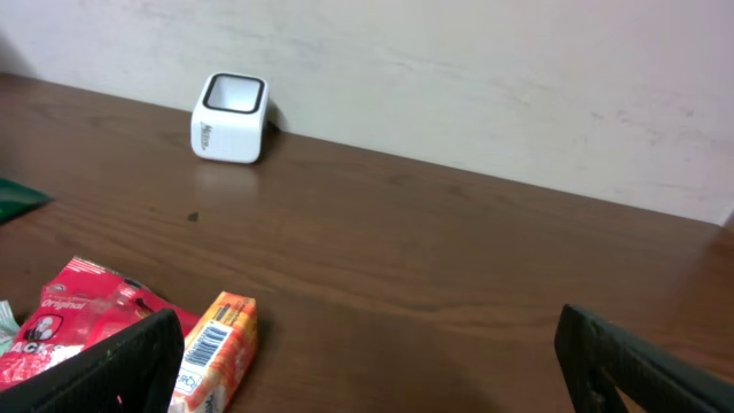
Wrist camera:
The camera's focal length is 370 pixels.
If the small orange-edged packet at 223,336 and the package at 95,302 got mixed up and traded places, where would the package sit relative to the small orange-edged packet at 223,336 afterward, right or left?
right
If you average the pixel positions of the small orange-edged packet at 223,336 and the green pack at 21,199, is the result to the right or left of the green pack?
right
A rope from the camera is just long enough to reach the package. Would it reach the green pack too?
no
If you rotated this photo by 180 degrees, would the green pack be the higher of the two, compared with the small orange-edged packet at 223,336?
no
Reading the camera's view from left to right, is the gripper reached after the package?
yes
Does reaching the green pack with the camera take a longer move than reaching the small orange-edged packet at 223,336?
yes
